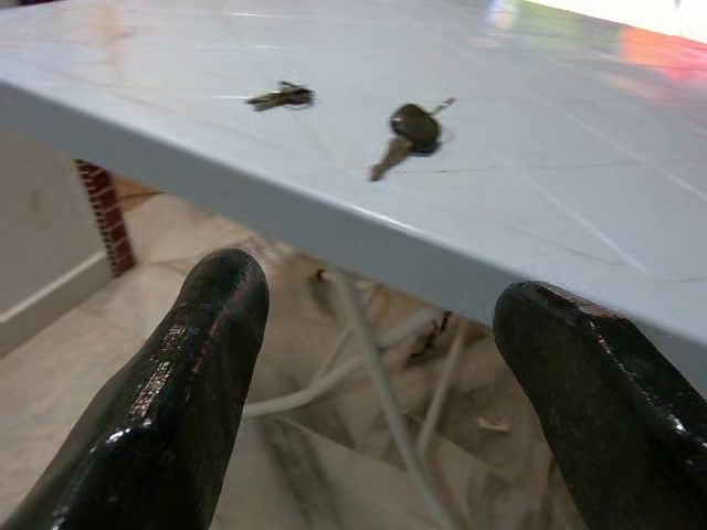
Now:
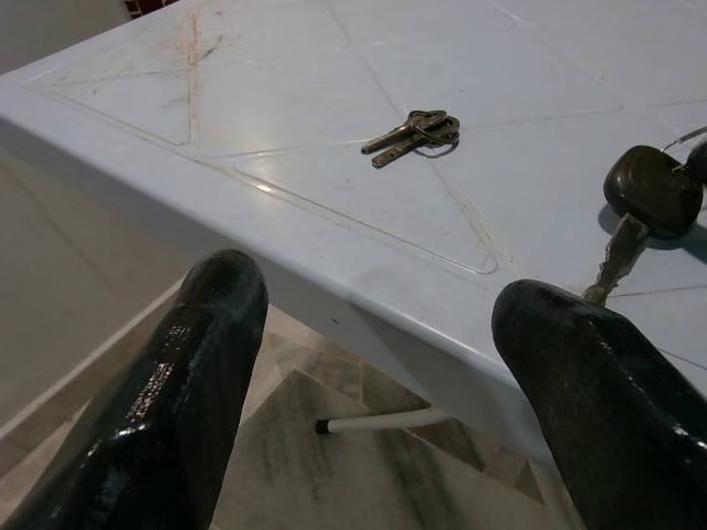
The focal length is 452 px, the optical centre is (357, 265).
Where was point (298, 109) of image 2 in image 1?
[202, 76]
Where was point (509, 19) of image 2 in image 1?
[358, 44]
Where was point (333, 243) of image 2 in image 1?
[226, 144]
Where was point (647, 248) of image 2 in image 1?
[411, 155]
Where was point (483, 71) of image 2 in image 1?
[335, 69]
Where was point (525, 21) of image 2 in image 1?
[368, 46]
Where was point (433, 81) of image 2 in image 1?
[301, 71]
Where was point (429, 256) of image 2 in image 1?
[288, 152]
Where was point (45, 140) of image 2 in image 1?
out of view
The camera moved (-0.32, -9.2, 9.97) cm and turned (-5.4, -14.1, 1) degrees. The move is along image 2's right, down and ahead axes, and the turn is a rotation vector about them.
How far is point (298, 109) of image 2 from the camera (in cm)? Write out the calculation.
In image 1: (202, 76)
Lens distortion: small
Without the rotation = (202, 76) rotated by (5.4, 14.1, -1) degrees = (311, 37)
Disparity in y = 37 - 109 = -72 px
Pixels from centre = 37 - 265 = -228 px
Depth = (focal length * move down - pixels from centre * move ahead) / disparity = (452 * (-9.2) - (-228) * 9.97) / (-72) = (-4158.4 - (-2273.16)) / (-72) = -1885.24 / (-72) = 26.2 cm
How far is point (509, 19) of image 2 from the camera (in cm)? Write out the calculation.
In image 1: (358, 44)
Lens distortion: small
Without the rotation = (358, 44) rotated by (5.4, 14.1, -1) degrees = (470, -21)
Disparity in y = -21 - 19 = -40 px
Pixels from centre = -21 - 265 = -286 px
Depth = (focal length * move down - pixels from centre * move ahead) / disparity = (452 * (-9.2) - (-286) * 9.97) / (-40) = (-4158.4 - (-2851.42)) / (-40) = -1306.98 / (-40) = 32.7 cm
